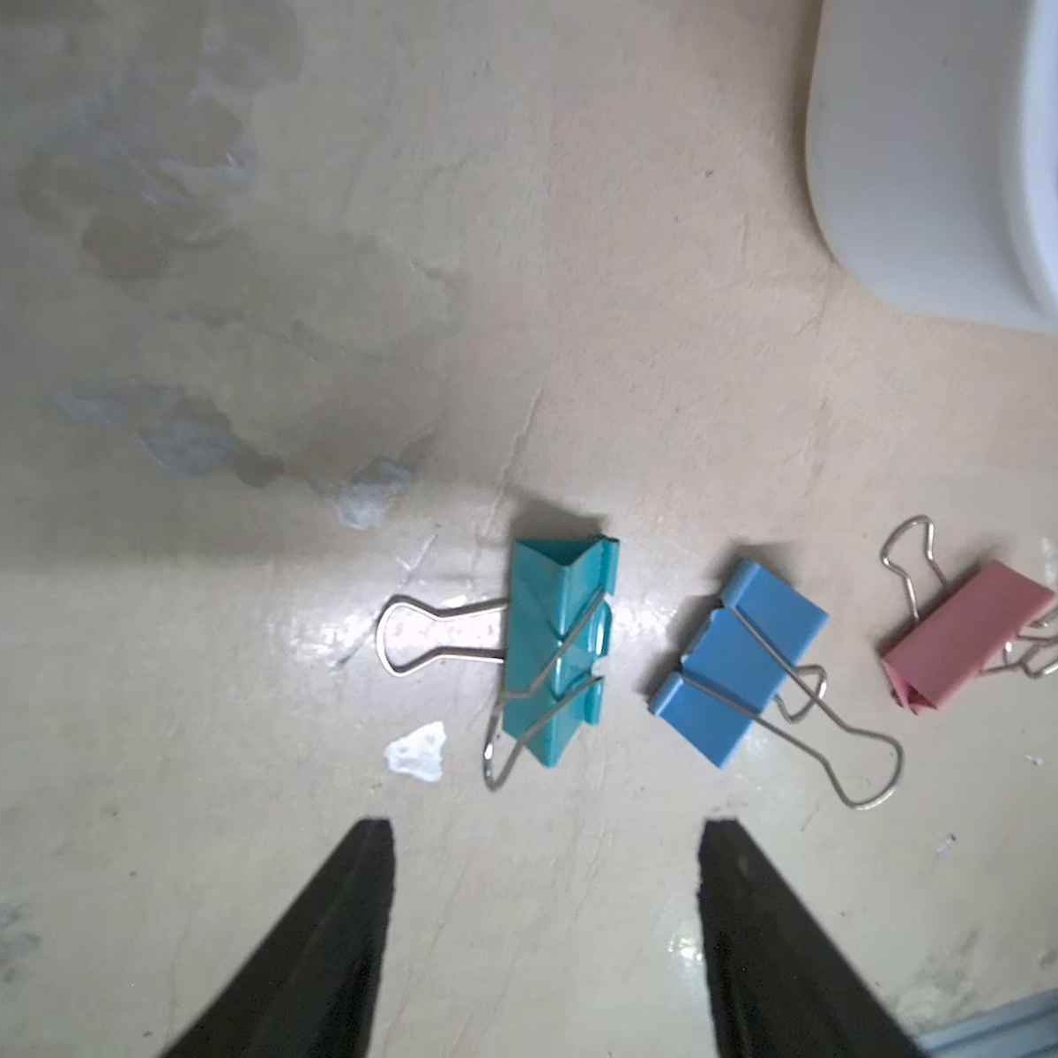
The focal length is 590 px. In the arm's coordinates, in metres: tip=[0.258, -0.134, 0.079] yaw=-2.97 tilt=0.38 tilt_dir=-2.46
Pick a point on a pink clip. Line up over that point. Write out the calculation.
Pink clip: pixel (941, 655)
Spot straight below the gripper: (473, 658)
Offset right in the picture ≈ 0.147 m
Offset up in the picture ≈ -0.019 m
Picture right, in the arm's axes = (cos(yaw), sin(yaw)) = (cos(-2.97), sin(-2.97)) = (-0.985, -0.171)
Picture up, in the arm's axes = (-sin(yaw), cos(yaw)) = (0.171, -0.985)
Move = offset right · picture right + offset up · picture up = 0.147 · (-0.985, -0.171) + (-0.019) · (0.171, -0.985) = (-0.148, -0.006) m
Target = tip + move = (0.258, -0.134) + (-0.148, -0.006) = (0.110, -0.140) m
Distance to move = √((-0.148)² + (-0.006)²) = 0.148 m
Already lined up (within 0.02 m)? 0.148 ≥ 0.02, so no
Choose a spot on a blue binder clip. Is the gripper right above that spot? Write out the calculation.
Blue binder clip: pixel (764, 626)
Spot straight below the gripper: (473, 658)
Offset right in the picture ≈ 0.078 m
Offset up in the picture ≈ 0.002 m
Picture right, in the arm's axes = (cos(yaw), sin(yaw)) = (cos(-2.97), sin(-2.97)) = (-0.985, -0.171)
Picture up, in the arm's axes = (-sin(yaw), cos(yaw)) = (0.171, -0.985)
Move = offset right · picture right + offset up · picture up = 0.078 · (-0.985, -0.171) + 0.002 · (0.171, -0.985) = (-0.076, -0.015) m
Target = tip + move = (0.258, -0.134) + (-0.076, -0.015) = (0.182, -0.149) m
Distance to move = √((-0.076)² + (-0.015)²) = 0.077 m
Lined up (within 0.02 m)? 0.077 ≥ 0.02, so no
